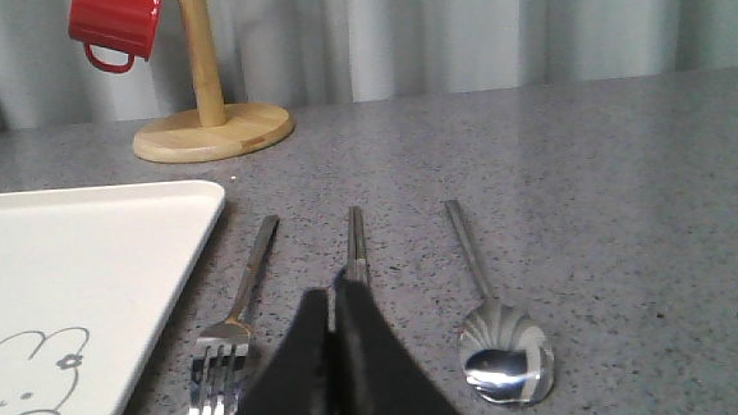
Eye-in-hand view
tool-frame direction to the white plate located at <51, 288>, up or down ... down
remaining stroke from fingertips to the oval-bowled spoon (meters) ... 0.114
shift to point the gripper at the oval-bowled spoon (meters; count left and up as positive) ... -0.069, -0.092
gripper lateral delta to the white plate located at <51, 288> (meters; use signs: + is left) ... +0.157
